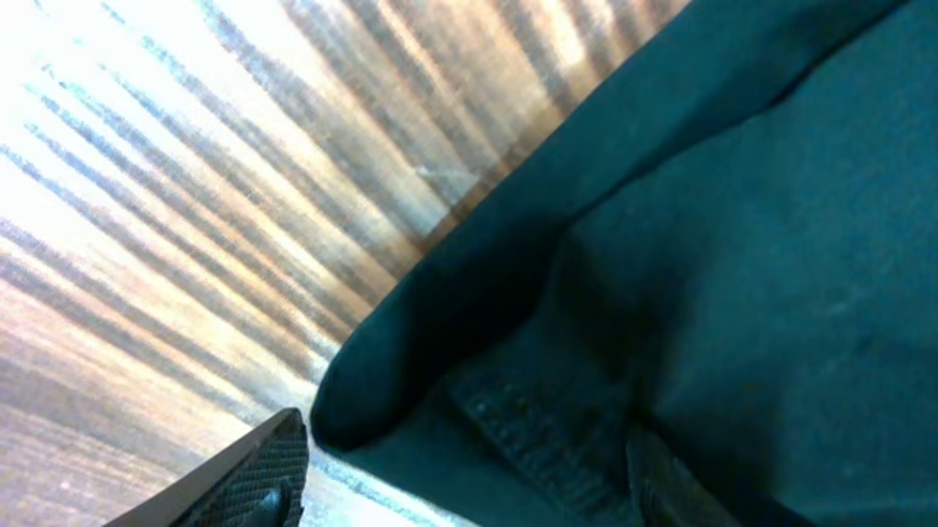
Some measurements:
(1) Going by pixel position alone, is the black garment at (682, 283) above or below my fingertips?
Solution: The black garment at (682, 283) appears above the fingertips in the photo.
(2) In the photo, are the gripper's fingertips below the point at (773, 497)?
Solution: No.
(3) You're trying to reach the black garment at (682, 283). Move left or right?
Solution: Hmm, right.
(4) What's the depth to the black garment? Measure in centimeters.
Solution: 8 cm or so.
